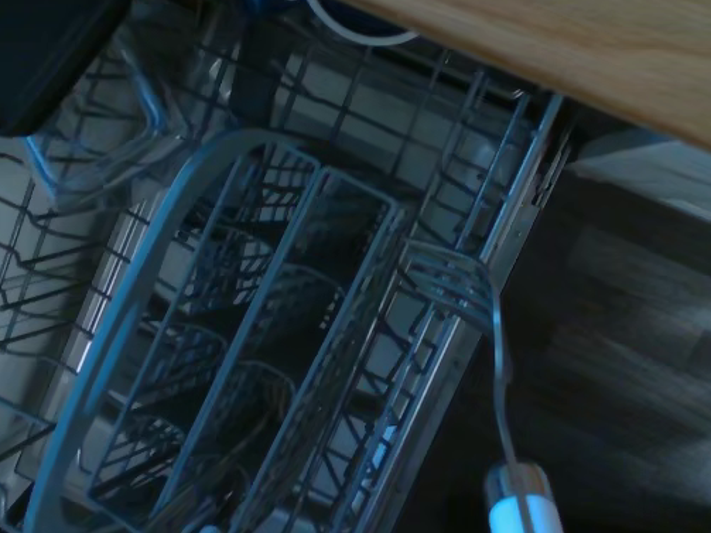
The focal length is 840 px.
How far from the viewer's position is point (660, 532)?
1.22 m

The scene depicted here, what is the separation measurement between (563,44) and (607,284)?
997mm

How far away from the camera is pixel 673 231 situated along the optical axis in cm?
117.6

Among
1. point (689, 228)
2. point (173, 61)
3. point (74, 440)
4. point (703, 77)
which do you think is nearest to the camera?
point (703, 77)

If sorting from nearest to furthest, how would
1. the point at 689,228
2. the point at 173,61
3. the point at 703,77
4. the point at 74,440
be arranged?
the point at 703,77 < the point at 74,440 < the point at 173,61 < the point at 689,228

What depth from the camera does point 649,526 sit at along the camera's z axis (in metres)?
1.23

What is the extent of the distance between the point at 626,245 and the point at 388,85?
2.370 feet

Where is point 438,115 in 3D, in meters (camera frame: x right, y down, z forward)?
(0.056, -0.101, 0.565)

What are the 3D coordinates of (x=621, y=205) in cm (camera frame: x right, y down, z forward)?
(37.1, -8.5, 118.1)

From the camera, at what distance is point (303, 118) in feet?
1.90

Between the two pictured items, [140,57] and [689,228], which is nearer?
[140,57]

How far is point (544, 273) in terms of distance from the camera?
47.68 inches

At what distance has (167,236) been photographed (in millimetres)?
370

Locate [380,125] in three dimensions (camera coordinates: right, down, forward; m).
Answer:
(0.017, -0.096, 0.571)

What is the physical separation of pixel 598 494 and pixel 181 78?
94.7 cm

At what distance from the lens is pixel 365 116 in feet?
1.88

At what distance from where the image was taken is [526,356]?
4.048 ft

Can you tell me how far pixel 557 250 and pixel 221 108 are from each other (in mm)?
754

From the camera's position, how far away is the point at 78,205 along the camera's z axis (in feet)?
1.73

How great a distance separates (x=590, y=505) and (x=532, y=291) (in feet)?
1.07

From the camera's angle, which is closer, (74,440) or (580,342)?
(74,440)

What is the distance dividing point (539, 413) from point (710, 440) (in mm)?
235

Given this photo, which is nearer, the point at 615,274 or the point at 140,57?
the point at 140,57
